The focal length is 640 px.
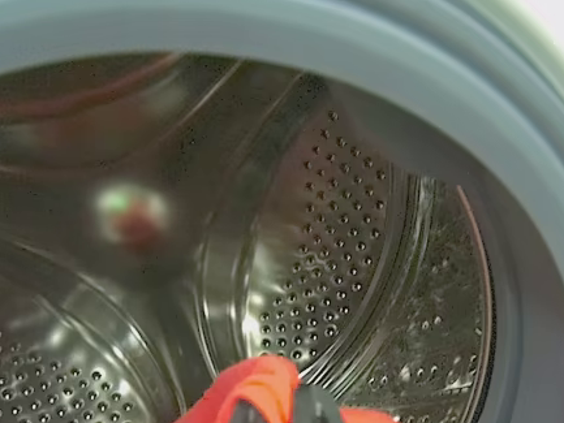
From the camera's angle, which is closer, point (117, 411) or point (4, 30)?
point (4, 30)

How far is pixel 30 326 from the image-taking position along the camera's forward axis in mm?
487

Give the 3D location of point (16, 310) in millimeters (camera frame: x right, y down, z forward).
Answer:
(-199, 74, 480)

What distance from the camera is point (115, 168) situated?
0.468 m

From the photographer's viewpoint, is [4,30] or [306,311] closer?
[4,30]

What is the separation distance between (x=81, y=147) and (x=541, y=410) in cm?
34.4

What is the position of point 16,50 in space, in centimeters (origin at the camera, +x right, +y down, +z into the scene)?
(-5.1, -3.1, 12.9)

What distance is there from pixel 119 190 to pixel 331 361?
0.218 meters

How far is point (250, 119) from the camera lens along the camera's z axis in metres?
0.467

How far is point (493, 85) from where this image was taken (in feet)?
0.522

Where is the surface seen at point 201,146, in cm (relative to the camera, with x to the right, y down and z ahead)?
(-5.8, -4.6, 47.0)

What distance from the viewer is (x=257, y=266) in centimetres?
51.6

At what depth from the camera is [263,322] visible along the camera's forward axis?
52.9 centimetres

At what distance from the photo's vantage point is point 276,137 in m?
0.475

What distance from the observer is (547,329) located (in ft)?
0.684

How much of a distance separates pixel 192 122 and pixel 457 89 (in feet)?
1.066

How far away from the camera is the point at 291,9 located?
0.139 m

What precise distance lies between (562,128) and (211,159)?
0.333 metres

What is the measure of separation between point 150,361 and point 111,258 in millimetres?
98
